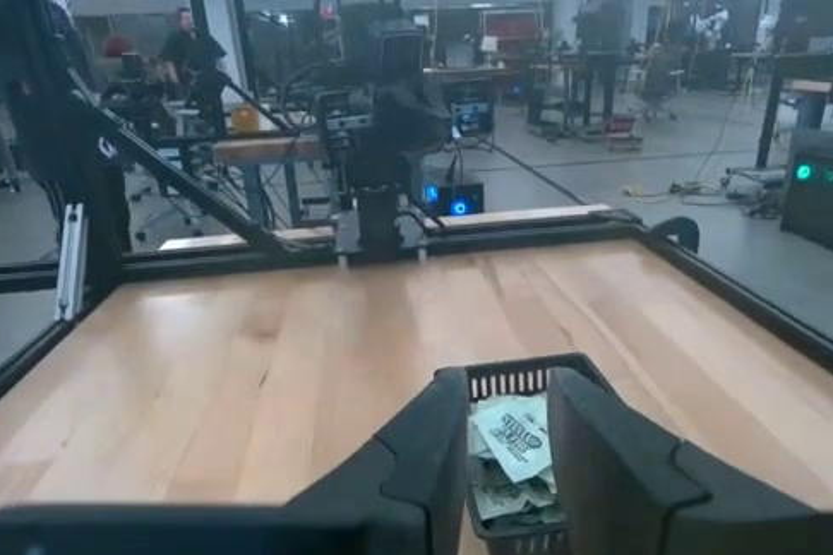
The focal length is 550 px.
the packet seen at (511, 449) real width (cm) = 3
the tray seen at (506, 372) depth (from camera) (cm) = 40
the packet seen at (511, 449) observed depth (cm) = 32
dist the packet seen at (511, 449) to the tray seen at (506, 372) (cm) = 8
